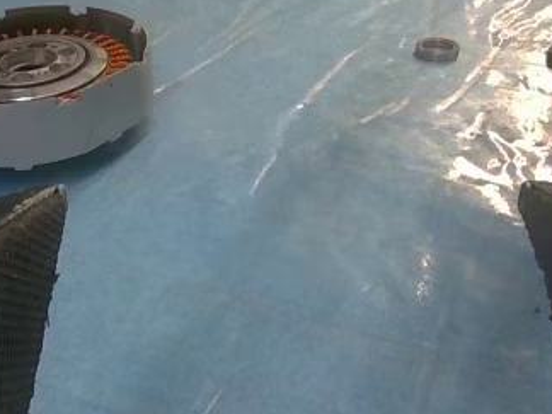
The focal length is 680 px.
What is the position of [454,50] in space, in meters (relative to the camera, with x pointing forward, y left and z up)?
(0.321, -0.084, 0.075)

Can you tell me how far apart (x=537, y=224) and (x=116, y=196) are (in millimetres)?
156

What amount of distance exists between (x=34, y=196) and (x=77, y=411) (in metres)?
0.08

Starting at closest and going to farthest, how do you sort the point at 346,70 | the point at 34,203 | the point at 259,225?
1. the point at 34,203
2. the point at 259,225
3. the point at 346,70

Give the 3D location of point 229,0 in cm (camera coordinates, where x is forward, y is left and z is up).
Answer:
(38.9, 2.8, 12.2)

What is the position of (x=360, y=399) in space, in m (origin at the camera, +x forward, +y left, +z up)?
(0.162, -0.019, -0.044)

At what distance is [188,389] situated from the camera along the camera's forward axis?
163 mm

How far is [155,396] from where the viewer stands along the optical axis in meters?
0.16

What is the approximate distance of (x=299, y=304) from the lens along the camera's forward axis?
187 millimetres

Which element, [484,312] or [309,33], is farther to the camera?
[309,33]

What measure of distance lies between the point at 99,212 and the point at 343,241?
0.08 m

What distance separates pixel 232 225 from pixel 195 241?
1.3 centimetres

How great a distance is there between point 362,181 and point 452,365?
0.08m

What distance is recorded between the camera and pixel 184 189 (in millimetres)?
232

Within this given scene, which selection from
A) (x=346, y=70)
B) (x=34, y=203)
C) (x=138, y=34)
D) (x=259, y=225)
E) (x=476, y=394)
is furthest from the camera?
(x=346, y=70)

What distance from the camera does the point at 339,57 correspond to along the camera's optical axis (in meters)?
0.32

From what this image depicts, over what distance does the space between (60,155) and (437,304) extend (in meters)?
0.14

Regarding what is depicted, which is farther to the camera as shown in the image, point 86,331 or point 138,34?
point 138,34

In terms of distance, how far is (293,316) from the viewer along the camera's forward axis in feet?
0.60

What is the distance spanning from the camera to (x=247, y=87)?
0.973ft

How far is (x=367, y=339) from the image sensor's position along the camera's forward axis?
6.97 inches

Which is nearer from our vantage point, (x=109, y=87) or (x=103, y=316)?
(x=103, y=316)

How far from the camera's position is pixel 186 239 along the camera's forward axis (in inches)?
8.26
